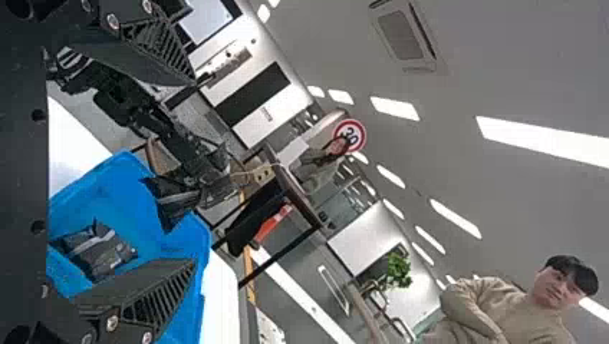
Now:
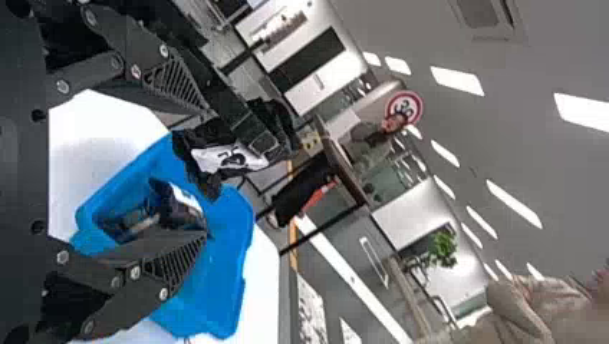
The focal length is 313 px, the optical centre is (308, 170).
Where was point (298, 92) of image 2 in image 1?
[246, 125]
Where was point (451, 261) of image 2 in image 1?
[407, 281]
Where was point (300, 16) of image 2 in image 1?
[245, 52]
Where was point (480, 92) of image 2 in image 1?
[416, 118]
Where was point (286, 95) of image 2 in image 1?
[234, 129]
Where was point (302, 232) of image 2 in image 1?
[257, 264]
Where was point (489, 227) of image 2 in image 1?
[437, 243]
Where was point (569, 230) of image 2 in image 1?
[504, 238]
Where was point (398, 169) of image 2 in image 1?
[349, 195]
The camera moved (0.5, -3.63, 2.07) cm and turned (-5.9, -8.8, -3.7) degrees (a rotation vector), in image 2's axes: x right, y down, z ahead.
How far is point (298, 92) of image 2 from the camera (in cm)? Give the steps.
In image 1: (246, 125)
Lens distortion: small
With the camera's turn undone = (246, 125) rotated by (5.9, 8.8, 3.7) degrees = (298, 90)
Disparity in y = 90 − 92 = -2 px, too small to triangulate
Depth ≈ 681.1 cm
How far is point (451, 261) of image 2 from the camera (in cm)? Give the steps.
In image 1: (407, 281)
Lens distortion: small
With the camera's turn undone = (407, 281) rotated by (5.9, 8.8, 3.7) degrees = (452, 259)
Disparity in y = 259 − 261 = -2 px, too small to triangulate
Depth ≈ 677.3 cm
